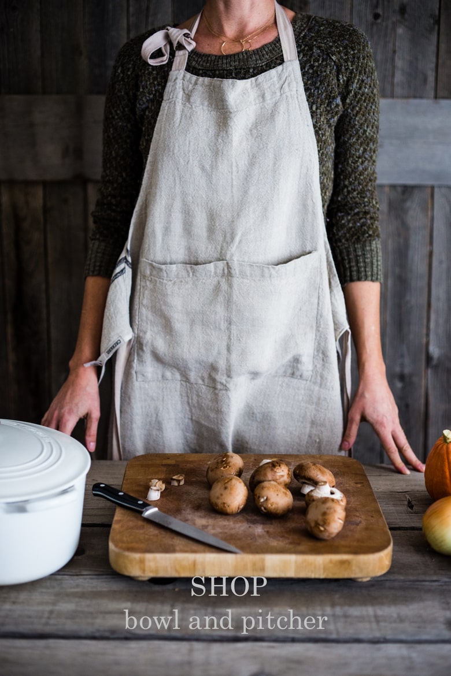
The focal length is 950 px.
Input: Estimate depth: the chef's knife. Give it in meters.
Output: 1.24 metres
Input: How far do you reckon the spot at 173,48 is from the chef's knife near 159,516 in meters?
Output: 0.81 metres
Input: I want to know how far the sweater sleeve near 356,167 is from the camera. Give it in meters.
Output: 1.61 metres
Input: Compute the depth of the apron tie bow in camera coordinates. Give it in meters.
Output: 1.60 metres
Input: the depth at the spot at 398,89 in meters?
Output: 2.01 metres
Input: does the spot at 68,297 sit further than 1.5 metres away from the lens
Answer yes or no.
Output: Yes
